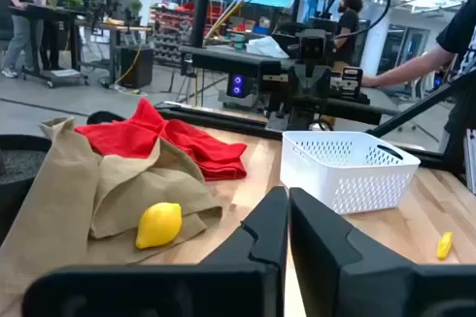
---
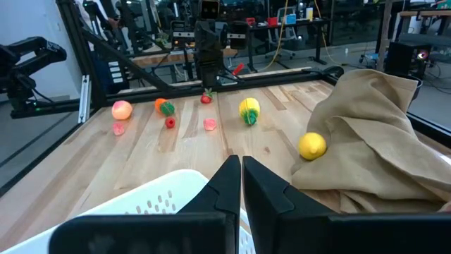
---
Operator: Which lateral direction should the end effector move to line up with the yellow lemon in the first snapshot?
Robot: left
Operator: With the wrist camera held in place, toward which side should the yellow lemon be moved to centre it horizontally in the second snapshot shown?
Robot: left
